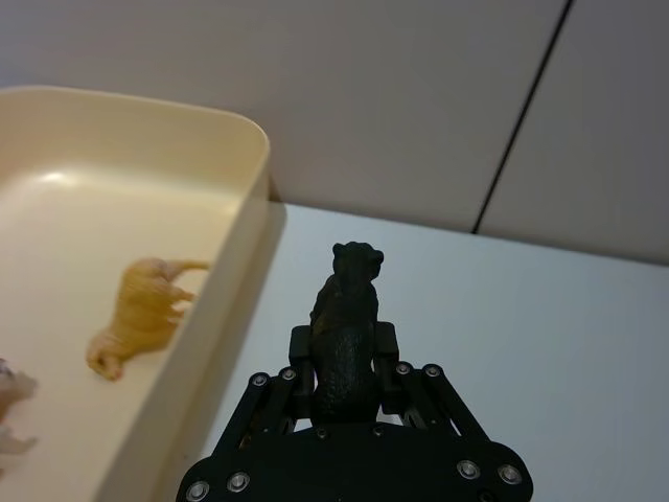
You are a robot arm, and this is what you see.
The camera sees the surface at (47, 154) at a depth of 0.36 m.
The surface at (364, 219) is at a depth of 0.36 m.
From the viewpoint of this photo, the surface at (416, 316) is 0.30 m away.
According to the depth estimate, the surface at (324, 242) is 0.34 m from the camera.
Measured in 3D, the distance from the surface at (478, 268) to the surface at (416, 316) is 0.07 m.
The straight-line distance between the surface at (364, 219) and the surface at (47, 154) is 0.29 m.
